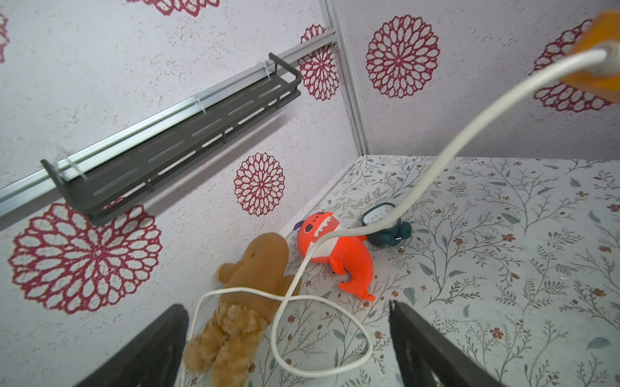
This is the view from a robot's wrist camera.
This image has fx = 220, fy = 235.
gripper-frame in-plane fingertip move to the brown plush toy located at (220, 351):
left 13.8 centimeters and down 34.4 centimeters
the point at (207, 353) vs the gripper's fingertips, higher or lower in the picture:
lower
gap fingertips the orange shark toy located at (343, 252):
37.6 centimeters
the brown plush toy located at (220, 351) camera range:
40.5 centimeters
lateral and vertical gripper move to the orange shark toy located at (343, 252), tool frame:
right 10.0 centimeters and down 22.1 centimeters
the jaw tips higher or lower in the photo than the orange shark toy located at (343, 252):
lower
